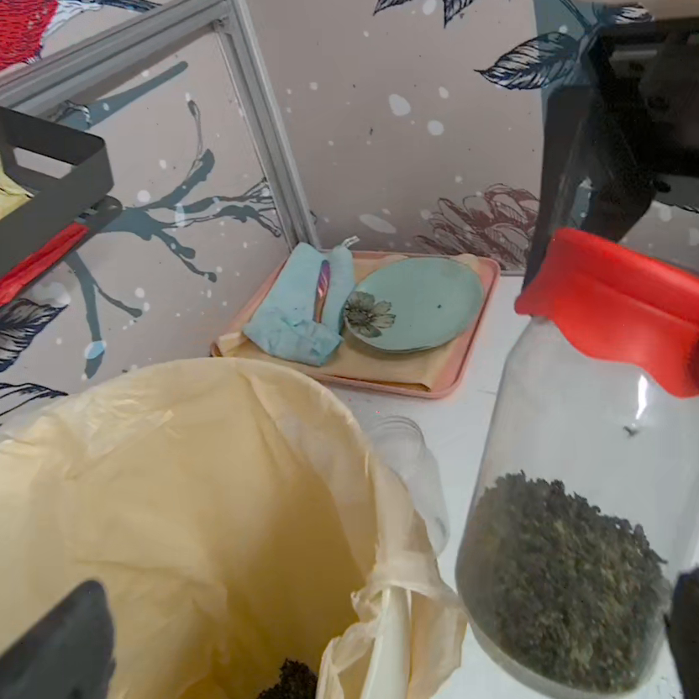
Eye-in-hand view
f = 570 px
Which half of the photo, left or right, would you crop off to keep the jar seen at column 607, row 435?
left
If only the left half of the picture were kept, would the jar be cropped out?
yes
